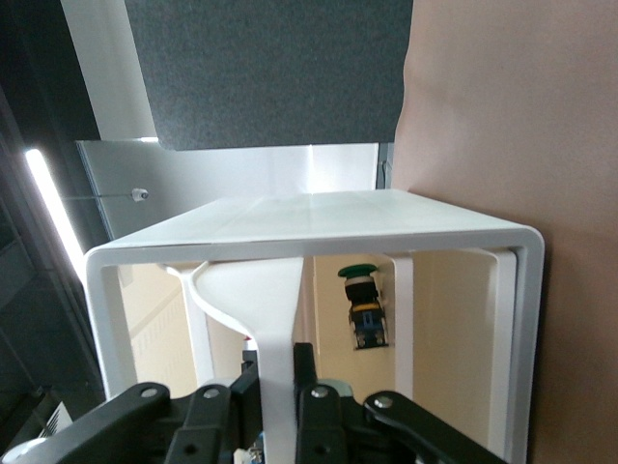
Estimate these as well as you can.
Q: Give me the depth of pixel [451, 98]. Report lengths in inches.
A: It's about 15.4 inches away.
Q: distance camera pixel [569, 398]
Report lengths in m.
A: 0.222 meters, roughly.
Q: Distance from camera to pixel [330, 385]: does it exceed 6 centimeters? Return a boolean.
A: True
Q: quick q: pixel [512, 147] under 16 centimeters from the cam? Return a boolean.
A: False
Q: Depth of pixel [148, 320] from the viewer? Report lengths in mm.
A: Somewhere near 292 millimeters.
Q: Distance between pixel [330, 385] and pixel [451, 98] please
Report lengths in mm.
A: Around 355 millimeters, point to point.
